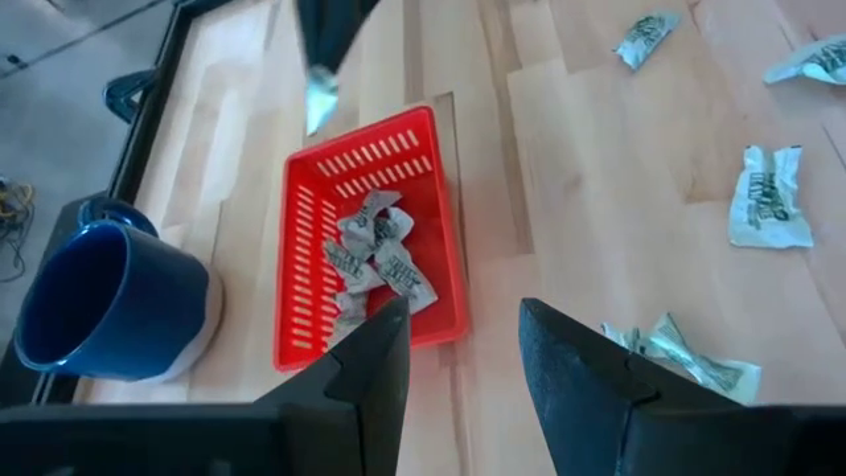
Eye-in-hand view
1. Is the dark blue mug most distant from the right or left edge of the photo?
right
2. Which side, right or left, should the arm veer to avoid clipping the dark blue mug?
right
